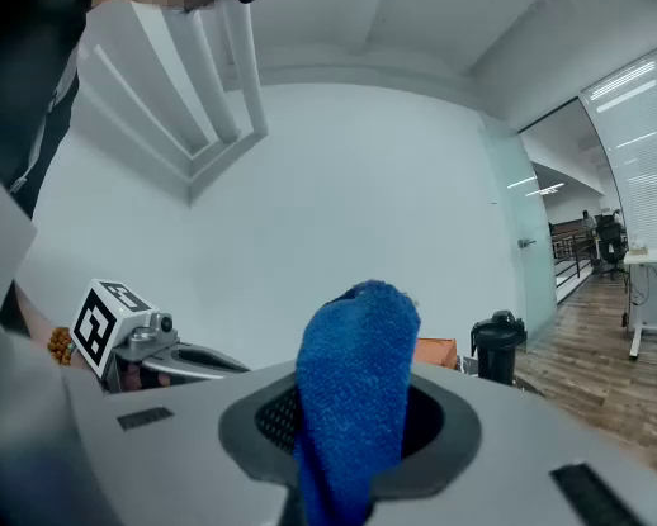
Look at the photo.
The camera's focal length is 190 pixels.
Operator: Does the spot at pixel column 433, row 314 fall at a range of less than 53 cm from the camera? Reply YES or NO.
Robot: NO
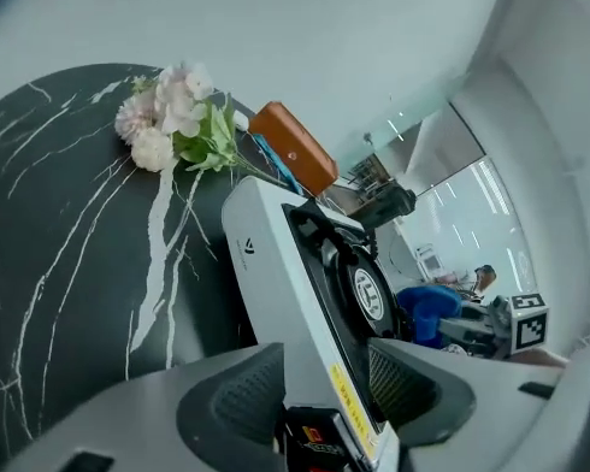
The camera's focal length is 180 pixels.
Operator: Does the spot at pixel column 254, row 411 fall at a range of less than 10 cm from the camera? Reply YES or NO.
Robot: YES
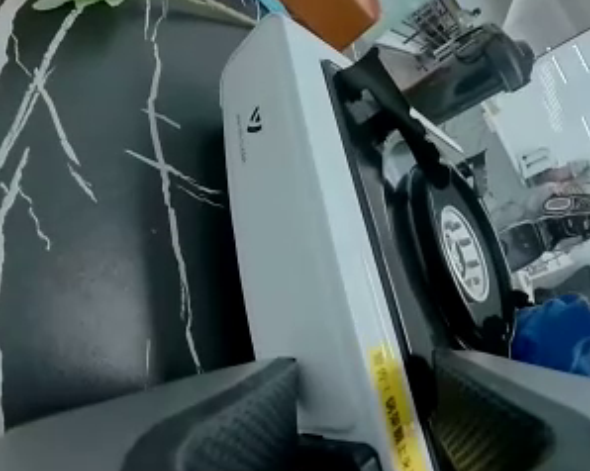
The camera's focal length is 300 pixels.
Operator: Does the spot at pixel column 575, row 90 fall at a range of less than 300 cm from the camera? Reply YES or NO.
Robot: YES
